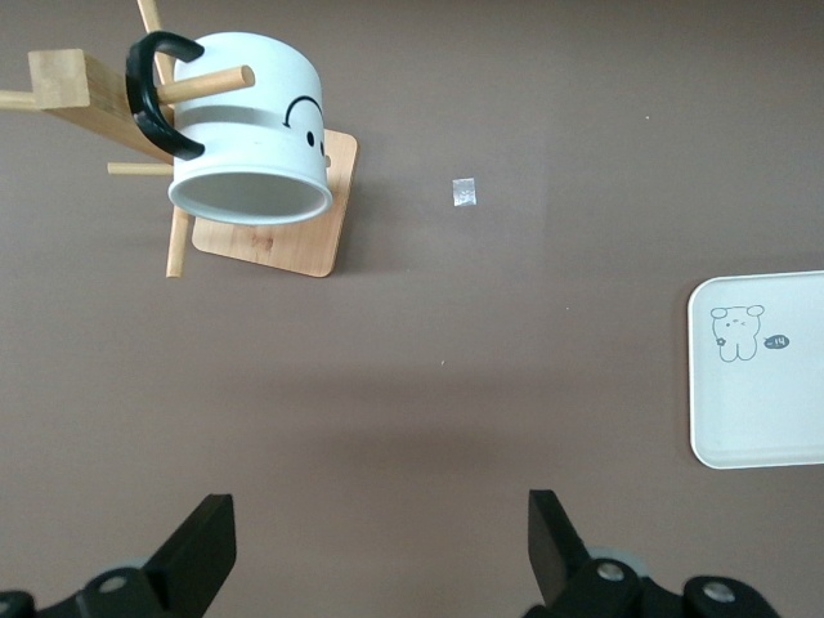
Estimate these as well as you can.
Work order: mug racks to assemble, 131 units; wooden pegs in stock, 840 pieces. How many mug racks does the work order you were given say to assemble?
The work order says to assemble 131 units.

What left-right shift would put the TCP in line with the small scrap at (x=465, y=192)? Tell me briefly.
Should be 6.5 cm to the right.

need to line up on the cup at (x=251, y=142), how much each way
Tell me briefly.
7.9 cm to the left and 14.6 cm up, roughly.

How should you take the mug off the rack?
Grip the mug gently and ease its handle off the peg without tipping the wooden stand.

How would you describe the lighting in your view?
Soft and a bit dim, with faint shadows.

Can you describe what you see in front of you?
A white mug with a black handle and a simple face drawn on it hangs from a wooden rack at the upper left. A pale tray with a small cartoon animal on it sits at the right edge, and a small shiny scrap lies on the plain brownish surface between them. Two black gripper fingers show at the bottom.

